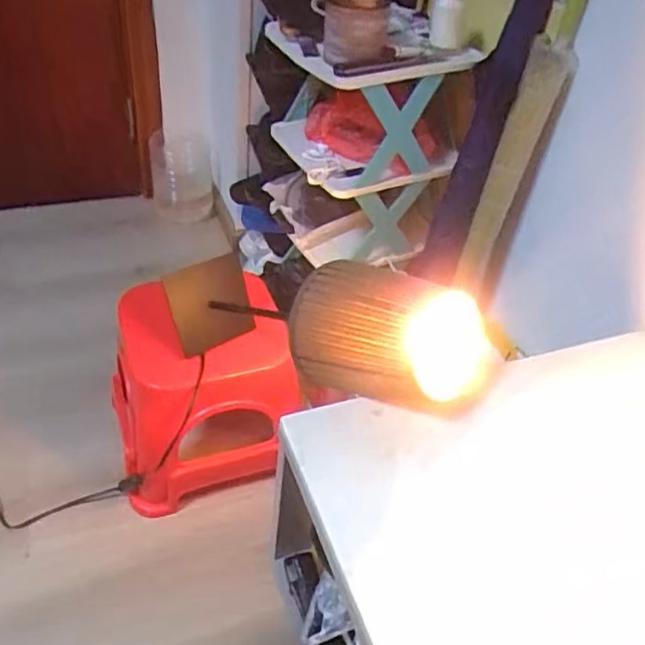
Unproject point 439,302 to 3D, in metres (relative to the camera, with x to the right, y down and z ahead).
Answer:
(0.105, -0.018, 0.542)

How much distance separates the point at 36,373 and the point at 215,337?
16.76 inches

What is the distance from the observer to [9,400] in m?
1.087

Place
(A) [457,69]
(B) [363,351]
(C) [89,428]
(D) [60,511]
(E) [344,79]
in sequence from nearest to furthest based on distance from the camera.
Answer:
(B) [363,351] < (E) [344,79] < (A) [457,69] < (D) [60,511] < (C) [89,428]

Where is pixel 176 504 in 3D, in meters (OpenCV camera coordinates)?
(-0.232, 0.290, 0.959)

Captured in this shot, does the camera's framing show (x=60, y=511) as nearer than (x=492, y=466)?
No

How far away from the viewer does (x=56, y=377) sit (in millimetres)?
1129

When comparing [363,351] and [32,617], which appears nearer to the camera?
[363,351]

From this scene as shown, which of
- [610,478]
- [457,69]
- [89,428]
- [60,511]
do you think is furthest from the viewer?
[89,428]

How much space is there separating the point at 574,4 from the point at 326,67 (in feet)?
1.024

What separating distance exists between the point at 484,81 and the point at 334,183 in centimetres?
24.8

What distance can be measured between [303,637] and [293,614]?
71mm

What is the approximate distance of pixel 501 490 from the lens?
607 mm

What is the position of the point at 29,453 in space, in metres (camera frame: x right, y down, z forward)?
(-0.489, 0.219, 1.004)

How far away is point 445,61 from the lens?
0.803 m

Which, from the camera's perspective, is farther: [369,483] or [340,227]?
[340,227]

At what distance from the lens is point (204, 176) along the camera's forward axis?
131.3cm

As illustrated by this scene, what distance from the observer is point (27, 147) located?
1.274 meters

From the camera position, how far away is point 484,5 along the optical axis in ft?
2.769

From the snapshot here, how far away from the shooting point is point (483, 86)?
2.733 ft

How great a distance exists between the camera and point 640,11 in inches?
29.87

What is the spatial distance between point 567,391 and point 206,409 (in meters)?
0.489

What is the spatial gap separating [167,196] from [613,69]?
0.942 meters
